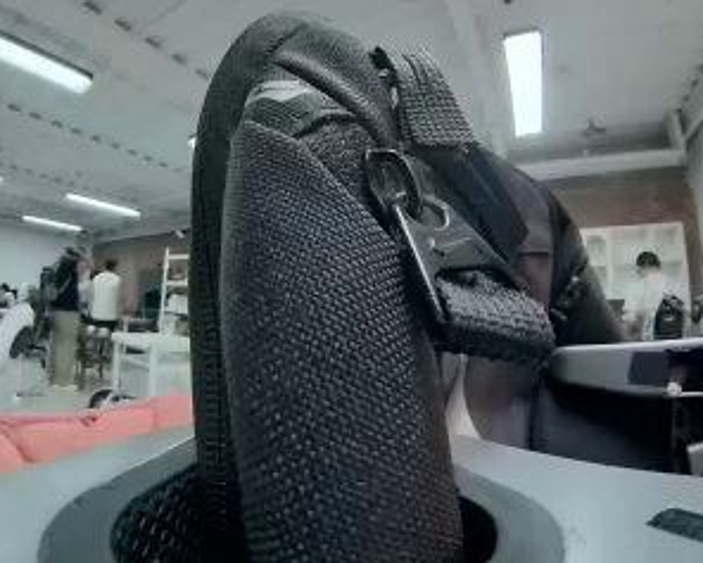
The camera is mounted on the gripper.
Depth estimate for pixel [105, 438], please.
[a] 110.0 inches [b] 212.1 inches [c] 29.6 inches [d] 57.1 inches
c
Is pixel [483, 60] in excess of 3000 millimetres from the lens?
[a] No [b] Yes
a
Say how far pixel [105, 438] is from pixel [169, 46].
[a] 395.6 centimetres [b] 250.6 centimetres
b
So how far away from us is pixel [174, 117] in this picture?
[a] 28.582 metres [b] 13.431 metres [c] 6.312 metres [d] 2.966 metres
d
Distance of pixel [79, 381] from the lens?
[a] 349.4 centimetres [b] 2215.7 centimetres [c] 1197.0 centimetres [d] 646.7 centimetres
a
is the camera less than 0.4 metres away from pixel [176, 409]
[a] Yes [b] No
b
